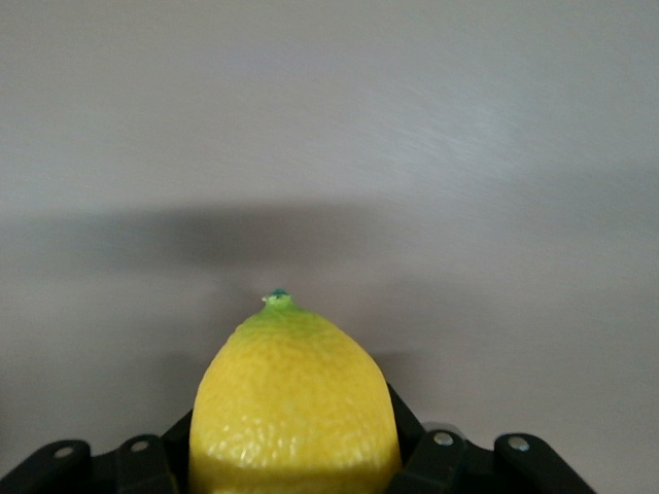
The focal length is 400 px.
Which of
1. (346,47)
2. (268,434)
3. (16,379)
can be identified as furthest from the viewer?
(16,379)

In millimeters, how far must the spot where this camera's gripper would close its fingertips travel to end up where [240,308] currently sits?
53

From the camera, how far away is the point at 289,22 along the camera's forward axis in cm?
17.2

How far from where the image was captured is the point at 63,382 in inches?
7.79

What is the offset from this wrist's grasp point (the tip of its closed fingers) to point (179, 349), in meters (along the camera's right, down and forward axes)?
(-0.064, -0.010, 0.030)

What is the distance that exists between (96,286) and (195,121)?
9.2 centimetres

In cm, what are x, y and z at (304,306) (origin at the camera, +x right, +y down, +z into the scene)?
(-1.3, 2.7, 19.0)

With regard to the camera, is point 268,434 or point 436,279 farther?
point 436,279

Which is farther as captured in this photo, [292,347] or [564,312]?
[564,312]

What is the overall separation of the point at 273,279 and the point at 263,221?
0.028 m

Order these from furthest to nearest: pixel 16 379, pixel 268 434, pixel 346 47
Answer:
pixel 16 379
pixel 346 47
pixel 268 434

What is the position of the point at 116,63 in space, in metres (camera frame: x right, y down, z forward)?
(-0.096, -0.082, 0.175)

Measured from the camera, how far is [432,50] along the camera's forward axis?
0.172m

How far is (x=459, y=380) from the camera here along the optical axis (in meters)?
0.194

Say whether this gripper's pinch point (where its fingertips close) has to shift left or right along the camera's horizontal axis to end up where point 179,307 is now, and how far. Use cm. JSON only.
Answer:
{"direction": "left", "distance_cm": 6.2}

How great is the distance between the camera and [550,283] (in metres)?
0.186

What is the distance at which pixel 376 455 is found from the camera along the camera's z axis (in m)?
0.099

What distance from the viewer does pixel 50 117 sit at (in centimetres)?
17.9

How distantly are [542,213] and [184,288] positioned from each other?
0.170m

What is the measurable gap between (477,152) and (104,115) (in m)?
0.169

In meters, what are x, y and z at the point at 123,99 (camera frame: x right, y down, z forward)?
(-0.094, -0.067, 0.177)

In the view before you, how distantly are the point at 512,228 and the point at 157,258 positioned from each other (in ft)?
0.546

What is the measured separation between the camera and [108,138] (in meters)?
0.180

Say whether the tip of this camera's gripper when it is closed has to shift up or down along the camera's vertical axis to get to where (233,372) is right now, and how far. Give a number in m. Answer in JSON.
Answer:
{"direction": "up", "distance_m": 0.027}

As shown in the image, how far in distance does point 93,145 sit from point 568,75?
0.706 feet

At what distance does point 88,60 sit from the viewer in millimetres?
175

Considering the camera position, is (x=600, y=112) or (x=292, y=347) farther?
(x=600, y=112)
